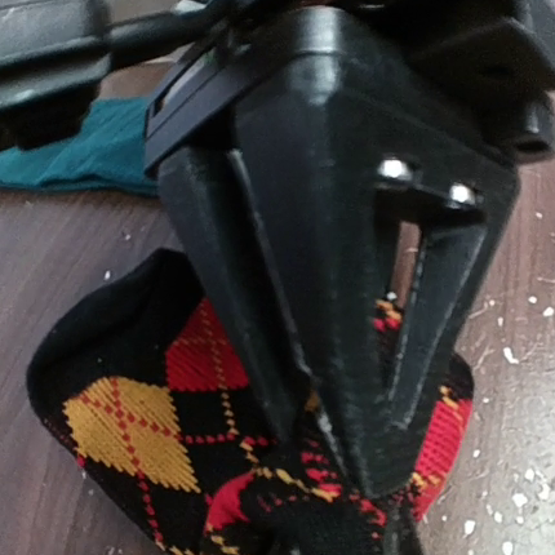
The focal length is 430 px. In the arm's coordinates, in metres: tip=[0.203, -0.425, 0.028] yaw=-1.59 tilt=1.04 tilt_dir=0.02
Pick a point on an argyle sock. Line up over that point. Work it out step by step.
Argyle sock: at (140, 383)
Spot straight below the gripper: (352, 533)
Gap right in the image ≈ -0.064 m
Gap up in the image ≈ 0.039 m
Image right, in the arm's axes = (cos(yaw), sin(yaw)) = (cos(-1.59), sin(-1.59)) = (-0.019, -1.000)
Image up, in the arm's axes = (-sin(yaw), cos(yaw)) = (1.000, -0.019)
Move = gap right × image right + gap up × image up = -0.064 × (-0.019, -1.000) + 0.039 × (1.000, -0.019) = (0.040, 0.063) m
Goal = tip + move = (0.203, -0.425) + (0.040, 0.063) = (0.243, -0.362) m
Distance to move = √(0.040² + 0.063²) = 0.075 m
Already lined up (within 0.02 m)? 0.075 ≥ 0.02, so no
